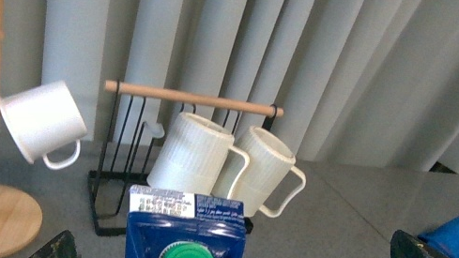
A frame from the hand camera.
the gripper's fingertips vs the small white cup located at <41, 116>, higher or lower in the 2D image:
Lower.
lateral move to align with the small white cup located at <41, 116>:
Left: 16 cm.
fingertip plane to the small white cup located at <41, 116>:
26 cm.
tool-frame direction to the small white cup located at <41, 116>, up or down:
Down.
